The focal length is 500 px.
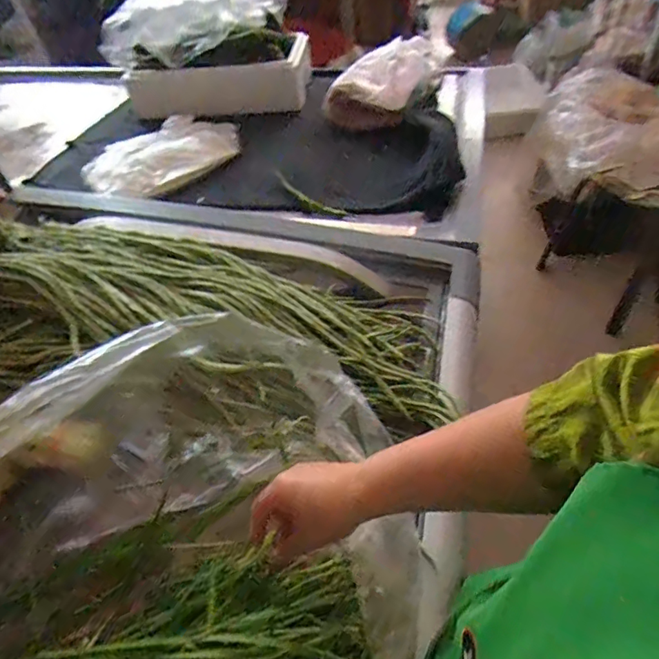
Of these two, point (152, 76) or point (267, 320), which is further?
point (152, 76)

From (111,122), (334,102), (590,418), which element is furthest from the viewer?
(111,122)

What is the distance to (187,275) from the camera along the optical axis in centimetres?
64.0

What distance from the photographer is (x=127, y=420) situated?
54.6 centimetres

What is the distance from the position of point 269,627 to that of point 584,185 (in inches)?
65.28

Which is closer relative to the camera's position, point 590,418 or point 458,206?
point 590,418

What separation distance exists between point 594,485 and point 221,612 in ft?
1.104

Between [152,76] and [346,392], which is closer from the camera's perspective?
[346,392]

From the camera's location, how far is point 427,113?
3.208 ft

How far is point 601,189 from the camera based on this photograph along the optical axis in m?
1.583

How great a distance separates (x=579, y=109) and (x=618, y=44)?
645 mm

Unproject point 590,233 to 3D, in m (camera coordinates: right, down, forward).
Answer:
(0.961, -0.354, 1.826)

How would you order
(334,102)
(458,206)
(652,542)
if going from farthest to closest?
1. (334,102)
2. (458,206)
3. (652,542)

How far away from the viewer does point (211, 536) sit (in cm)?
49.7

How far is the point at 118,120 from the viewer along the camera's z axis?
1227 millimetres

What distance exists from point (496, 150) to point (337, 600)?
242.2cm

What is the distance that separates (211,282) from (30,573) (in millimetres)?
357

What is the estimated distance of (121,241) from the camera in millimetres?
688

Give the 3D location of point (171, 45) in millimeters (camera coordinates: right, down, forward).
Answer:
(-340, -609, 1065)

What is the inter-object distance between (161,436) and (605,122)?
1.981 m

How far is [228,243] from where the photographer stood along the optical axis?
71.4 cm

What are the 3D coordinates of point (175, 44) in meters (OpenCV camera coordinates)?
(-0.333, -0.615, 1.071)

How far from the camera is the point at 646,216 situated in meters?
1.689
